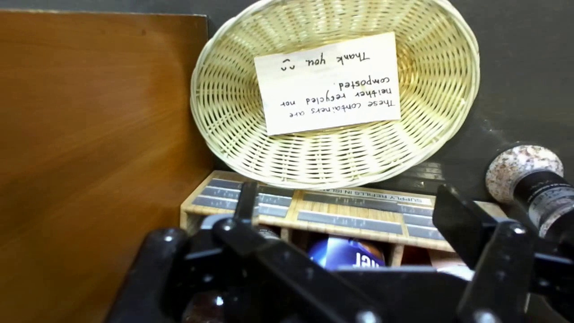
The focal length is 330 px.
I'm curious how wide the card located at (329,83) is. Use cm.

7.5 cm

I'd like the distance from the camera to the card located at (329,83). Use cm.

30.5 cm

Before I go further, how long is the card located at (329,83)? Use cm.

12.6 cm

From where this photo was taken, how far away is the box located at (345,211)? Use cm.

29.9 cm

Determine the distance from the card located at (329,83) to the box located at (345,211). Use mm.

119 mm

